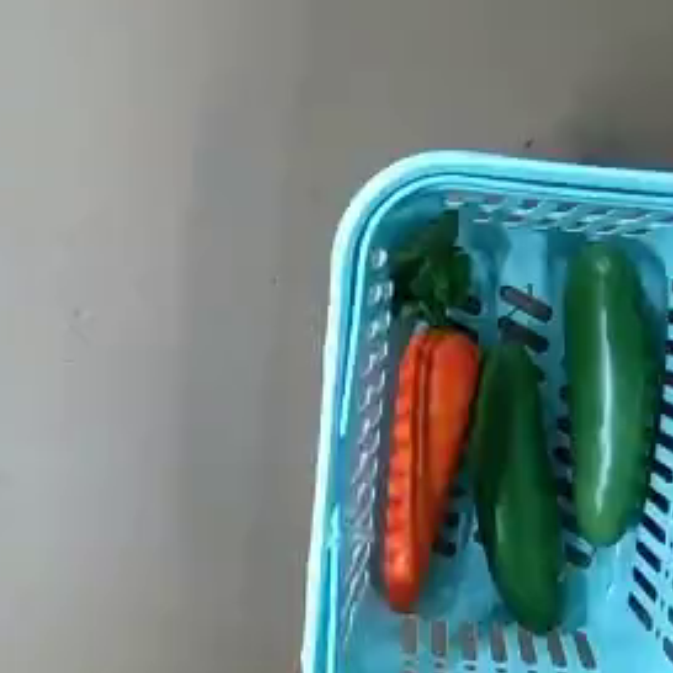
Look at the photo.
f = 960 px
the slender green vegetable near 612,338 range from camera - 518 mm.
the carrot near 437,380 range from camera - 516 mm.
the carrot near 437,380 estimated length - 163 mm.
